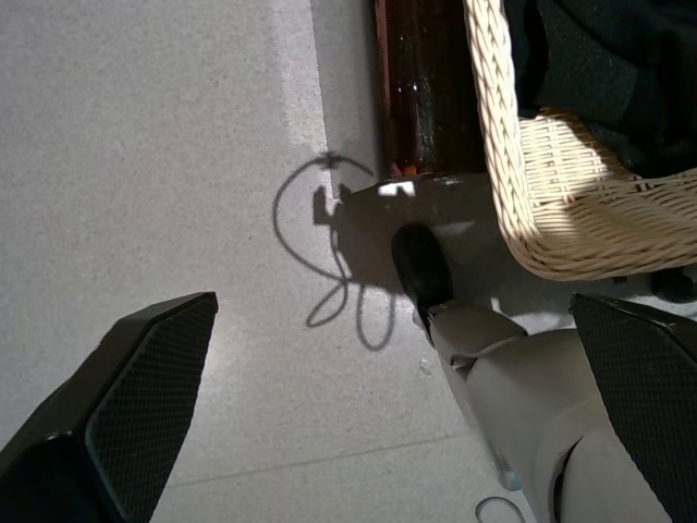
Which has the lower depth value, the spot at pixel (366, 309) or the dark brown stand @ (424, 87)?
The dark brown stand @ (424, 87), I think.

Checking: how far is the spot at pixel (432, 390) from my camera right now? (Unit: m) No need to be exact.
Looks like 0.63 meters.

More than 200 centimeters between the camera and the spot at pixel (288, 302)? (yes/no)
no

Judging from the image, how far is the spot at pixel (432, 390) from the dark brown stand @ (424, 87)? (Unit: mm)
Roughly 488 millimeters in a straight line.

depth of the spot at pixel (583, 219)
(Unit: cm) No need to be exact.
Depth: 27 centimeters.

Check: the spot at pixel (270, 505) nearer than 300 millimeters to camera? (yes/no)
no

